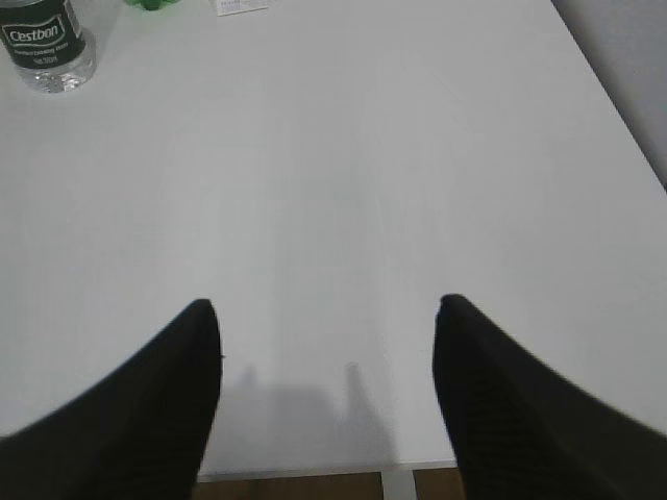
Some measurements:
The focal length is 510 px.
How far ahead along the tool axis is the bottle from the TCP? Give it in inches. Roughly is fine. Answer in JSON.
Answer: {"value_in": 12}
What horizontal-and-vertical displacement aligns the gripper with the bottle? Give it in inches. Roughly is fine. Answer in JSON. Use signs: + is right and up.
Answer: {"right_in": -8, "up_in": 1}
